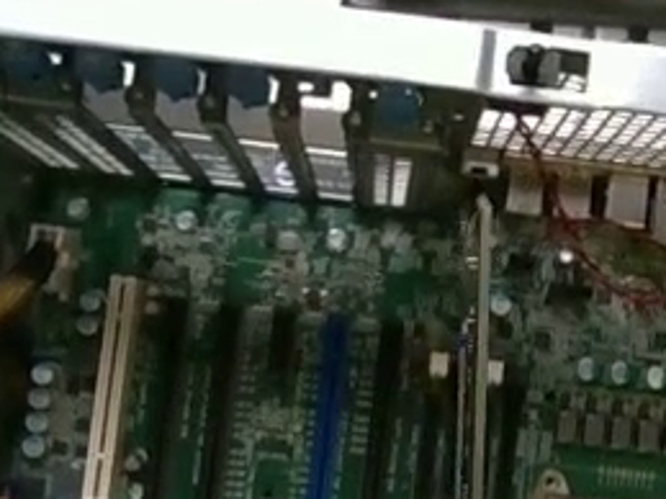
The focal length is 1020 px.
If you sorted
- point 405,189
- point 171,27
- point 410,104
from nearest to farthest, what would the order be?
point 171,27 < point 410,104 < point 405,189

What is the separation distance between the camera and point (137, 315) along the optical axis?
1.255 feet

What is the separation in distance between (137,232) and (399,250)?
0.101 m

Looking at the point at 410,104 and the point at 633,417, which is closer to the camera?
the point at 410,104

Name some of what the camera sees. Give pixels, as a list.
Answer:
- ram [479, 489]

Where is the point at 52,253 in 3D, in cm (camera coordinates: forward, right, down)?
(34.8, -9.4, 0.2)

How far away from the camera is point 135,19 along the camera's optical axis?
0.816 ft

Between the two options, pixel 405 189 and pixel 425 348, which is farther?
pixel 425 348

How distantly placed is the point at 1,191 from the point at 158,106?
0.343ft

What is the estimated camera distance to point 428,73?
244mm

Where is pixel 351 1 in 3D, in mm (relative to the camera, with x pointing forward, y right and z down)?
(423, 8, -100)

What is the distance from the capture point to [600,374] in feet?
1.248

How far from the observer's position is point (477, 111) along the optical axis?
0.316m

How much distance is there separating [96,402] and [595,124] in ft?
0.663

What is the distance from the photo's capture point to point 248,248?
1.297ft

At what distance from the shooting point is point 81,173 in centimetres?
39.4

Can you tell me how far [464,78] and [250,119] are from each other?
2.99 inches

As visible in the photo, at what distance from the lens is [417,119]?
283 millimetres
